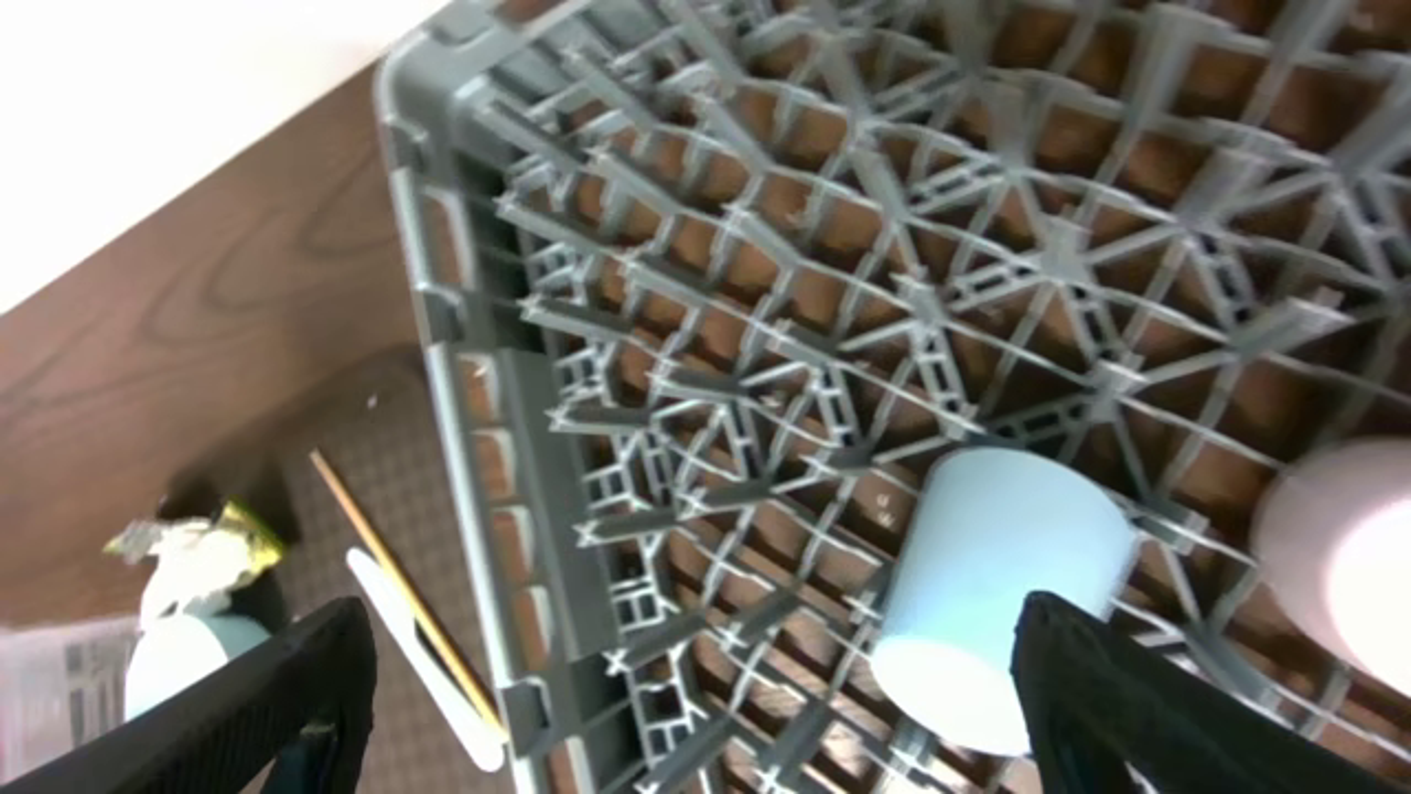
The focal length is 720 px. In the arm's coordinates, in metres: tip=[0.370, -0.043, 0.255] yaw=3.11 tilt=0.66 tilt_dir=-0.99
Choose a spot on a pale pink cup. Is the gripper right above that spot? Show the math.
Pale pink cup: pixel (1334, 510)
Spot straight below the gripper: (908, 536)
Gap right in the image ≈ 0.120 m
Gap up in the image ≈ 0.014 m
Image right, in the arm's axes = (cos(yaw), sin(yaw)) = (cos(3.11), sin(3.11)) = (-1.000, 0.032)
Image up, in the arm's axes = (-sin(yaw), cos(yaw)) = (-0.032, -1.000)
Move = gap right × image right + gap up × image up = 0.120 × (-1.000, 0.032) + 0.014 × (-0.032, -1.000) = (-0.120, -0.010) m
New position = tip + move = (0.370, -0.043) + (-0.120, -0.010) = (0.250, -0.053) m
Length of the move = √((-0.120)² + (-0.010)²) = 0.120 m
Lined up (within 0.02 m)? 0.120 ≥ 0.02, so no
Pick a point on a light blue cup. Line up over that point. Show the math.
Light blue cup: pixel (1021, 530)
Spot straight below the gripper: (908, 536)
Gap right in the image ≈ 0.039 m
Gap up in the image ≈ 0.004 m
Image right, in the arm's axes = (cos(yaw), sin(yaw)) = (cos(3.11), sin(3.11)) = (-1.000, 0.032)
Image up, in the arm's axes = (-sin(yaw), cos(yaw)) = (-0.032, -1.000)
Move = gap right × image right + gap up × image up = 0.039 × (-1.000, 0.032) + 0.004 × (-0.032, -1.000) = (-0.039, -0.003) m
New position = tip + move = (0.370, -0.043) + (-0.039, -0.003) = (0.331, -0.046) m
Length of the move = √((-0.039)² + (-0.003)²) = 0.039 m
Lined up before moving (within 0.02 m)? 0.039 ≥ 0.02, so no
